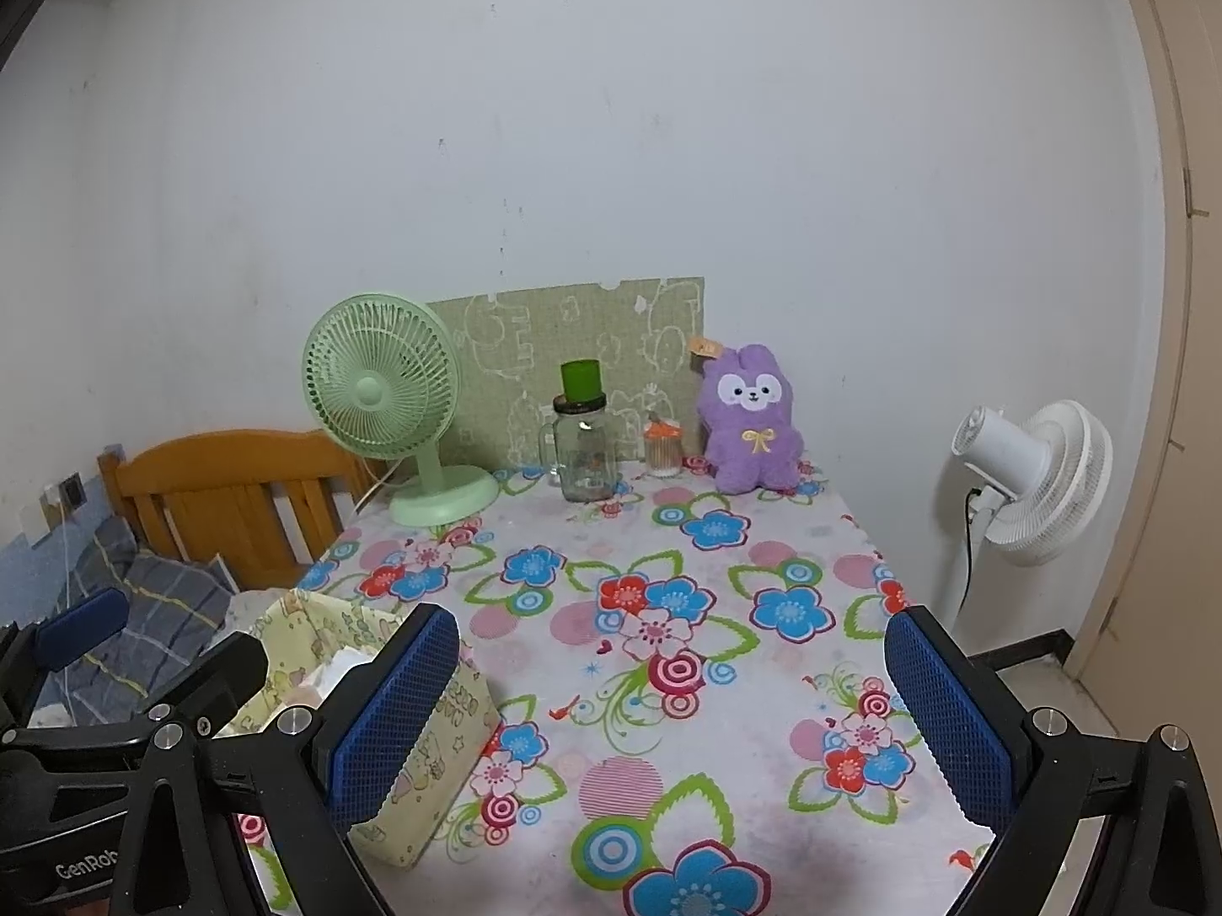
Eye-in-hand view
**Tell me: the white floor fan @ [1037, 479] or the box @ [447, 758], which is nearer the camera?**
the box

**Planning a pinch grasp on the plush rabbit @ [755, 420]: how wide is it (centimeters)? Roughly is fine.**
approx. 13 cm

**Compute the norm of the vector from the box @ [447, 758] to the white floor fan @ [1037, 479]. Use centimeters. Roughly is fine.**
approx. 85 cm

